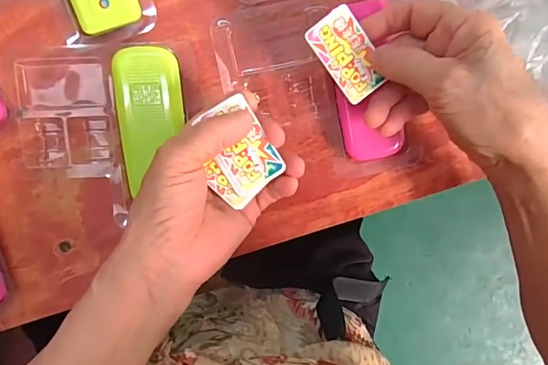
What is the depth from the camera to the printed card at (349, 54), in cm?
26.0
